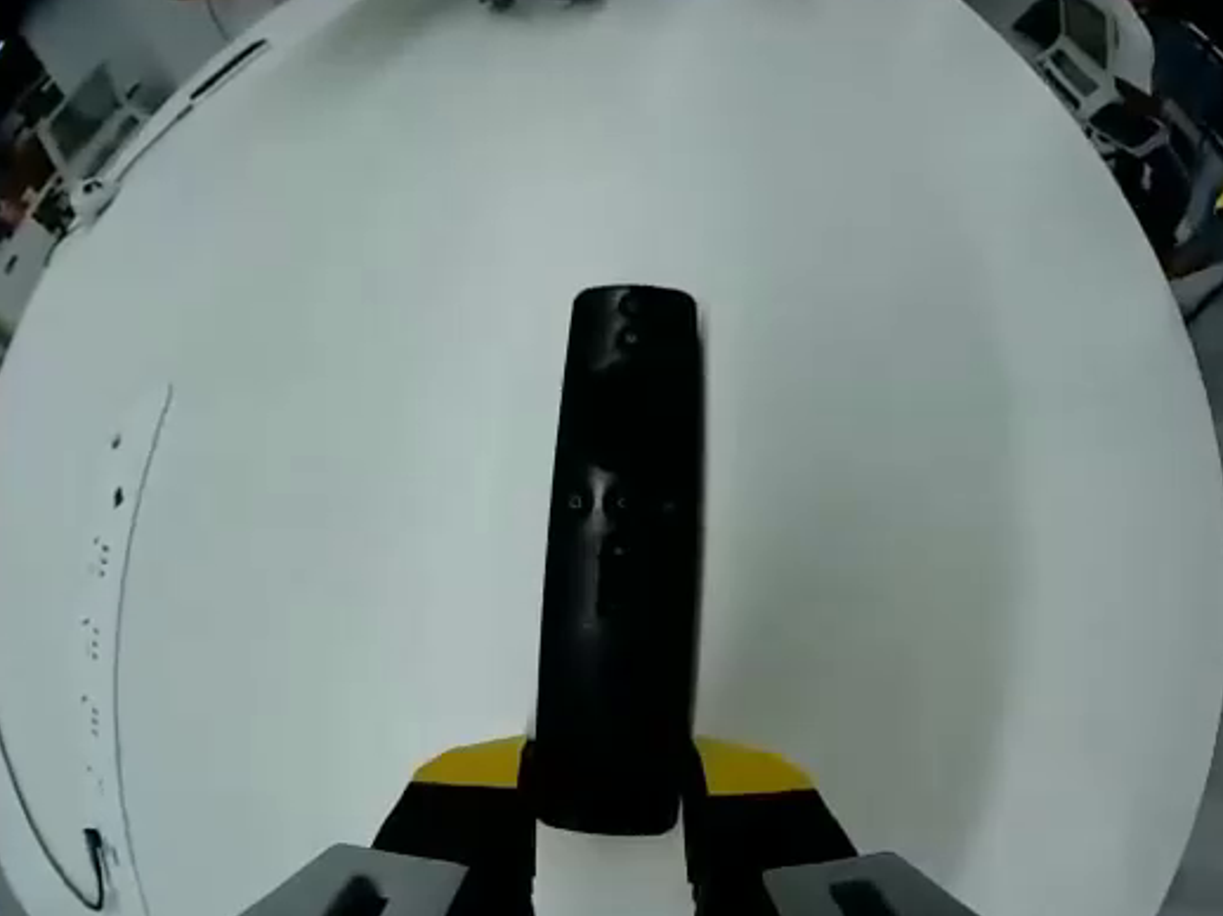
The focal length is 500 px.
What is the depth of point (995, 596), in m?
0.136
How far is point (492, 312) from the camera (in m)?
0.167
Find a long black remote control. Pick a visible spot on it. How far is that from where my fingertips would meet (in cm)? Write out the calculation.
Where the fingertips would meet: at (609, 681), depth ≈ 12.4 cm
Long black remote control: at (610, 747), depth ≈ 11.4 cm
Forward = object depth - fingertip depth = 11.4 - 12.4 = -1.0 cm
Right of the fingertips ≈ 0.0 cm
Down from the fingertips ≈ 1.5 cm
Distance = √(forward² + right² + down²) = √((-1.0)² + 0.0² + 1.5²) = 1.8 cm
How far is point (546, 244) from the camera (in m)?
0.174
